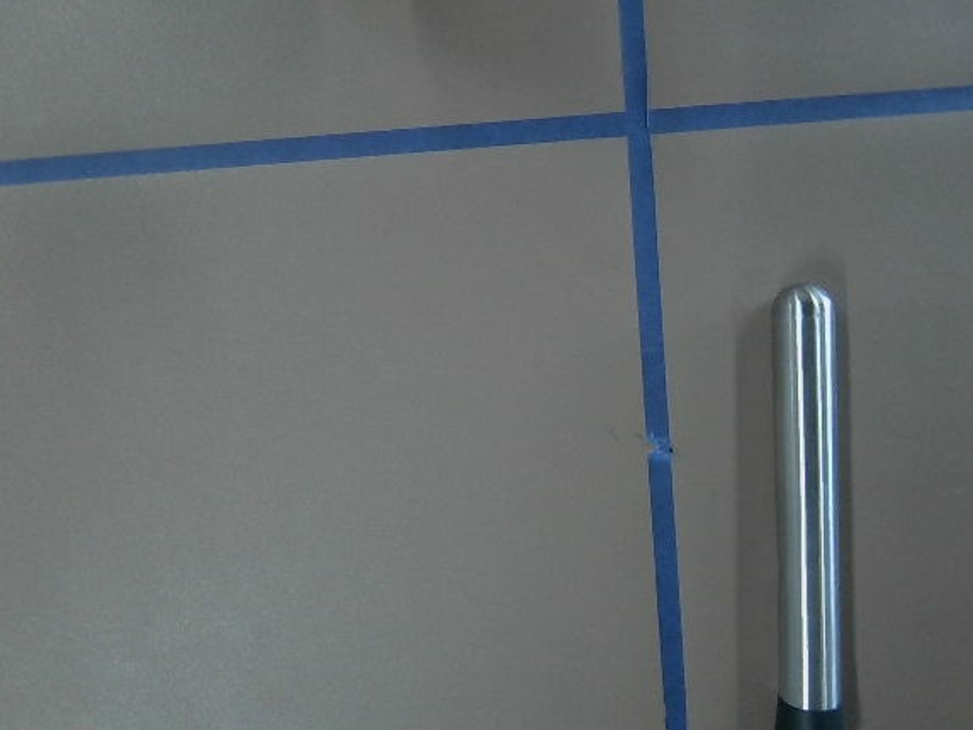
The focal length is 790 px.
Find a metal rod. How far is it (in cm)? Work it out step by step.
Position in the image: (807, 457)
Endpoints: (804, 285), (811, 708)
Span in pixels = sqrt((811 - 804)^2 + (708 - 285)^2) = 423 px
True span: about 17.5 cm
Distance from the camera = focal length * true span / span in pixels = 790 * 17.5 / 423 = 32.7 cm
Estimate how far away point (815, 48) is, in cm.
32.1
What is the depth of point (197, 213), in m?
0.326
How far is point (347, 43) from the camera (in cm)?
31.9
